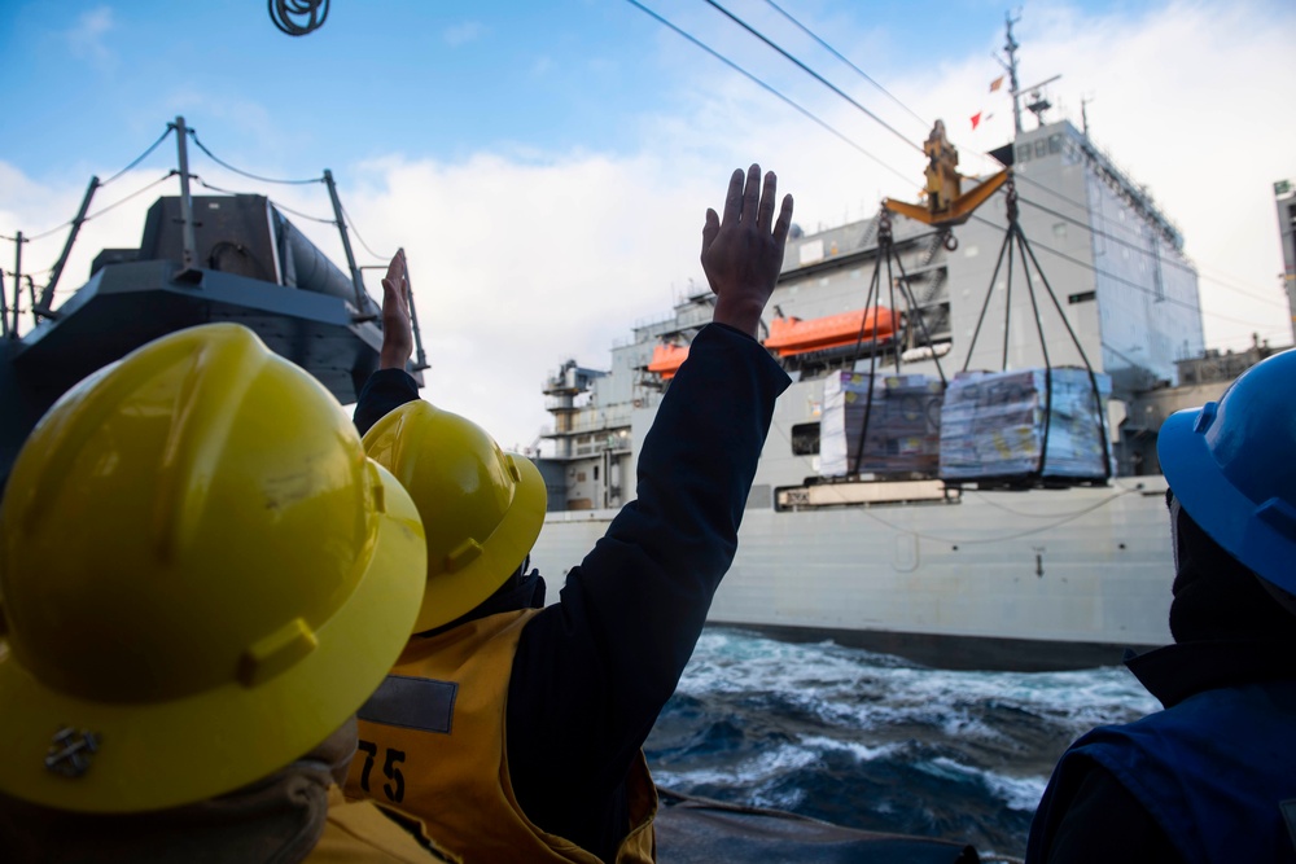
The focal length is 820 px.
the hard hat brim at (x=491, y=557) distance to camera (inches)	36.9
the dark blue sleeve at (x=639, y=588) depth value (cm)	83.0
